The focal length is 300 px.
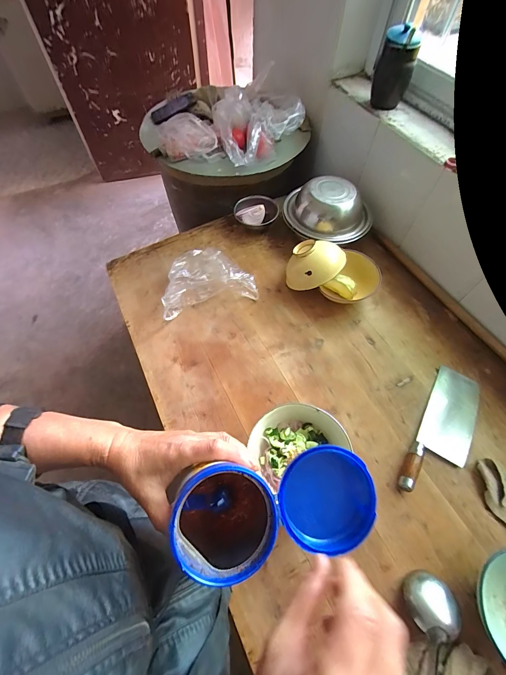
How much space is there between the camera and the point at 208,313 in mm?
872

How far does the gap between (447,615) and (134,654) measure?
58.9cm

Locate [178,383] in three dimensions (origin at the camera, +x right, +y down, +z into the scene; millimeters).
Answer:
(-191, 116, 763)

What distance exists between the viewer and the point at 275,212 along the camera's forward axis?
1.01m

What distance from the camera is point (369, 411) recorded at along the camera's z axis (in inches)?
28.61

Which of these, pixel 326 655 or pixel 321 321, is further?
pixel 321 321

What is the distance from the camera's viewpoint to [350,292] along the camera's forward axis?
83.3 centimetres

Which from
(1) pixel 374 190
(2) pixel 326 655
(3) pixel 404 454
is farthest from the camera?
(1) pixel 374 190

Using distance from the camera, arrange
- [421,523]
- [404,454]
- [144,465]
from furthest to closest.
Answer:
[404,454]
[421,523]
[144,465]

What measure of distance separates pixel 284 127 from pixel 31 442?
1.02m

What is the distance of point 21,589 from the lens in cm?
17.0

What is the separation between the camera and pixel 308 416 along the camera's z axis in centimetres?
64.3

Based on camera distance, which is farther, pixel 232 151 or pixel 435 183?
pixel 232 151

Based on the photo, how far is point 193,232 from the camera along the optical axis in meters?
1.03

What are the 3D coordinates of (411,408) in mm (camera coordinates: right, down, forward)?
(384, 171, 722)

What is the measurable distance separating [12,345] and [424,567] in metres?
2.00

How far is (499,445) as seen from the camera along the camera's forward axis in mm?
697

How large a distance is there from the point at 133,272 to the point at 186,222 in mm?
452

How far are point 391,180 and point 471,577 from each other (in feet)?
3.29

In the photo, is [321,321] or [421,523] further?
[321,321]

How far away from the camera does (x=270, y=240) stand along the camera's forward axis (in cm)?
101.3

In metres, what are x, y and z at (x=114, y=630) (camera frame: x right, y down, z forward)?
(-0.089, 0.189, 0.192)

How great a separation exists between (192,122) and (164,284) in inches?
19.08
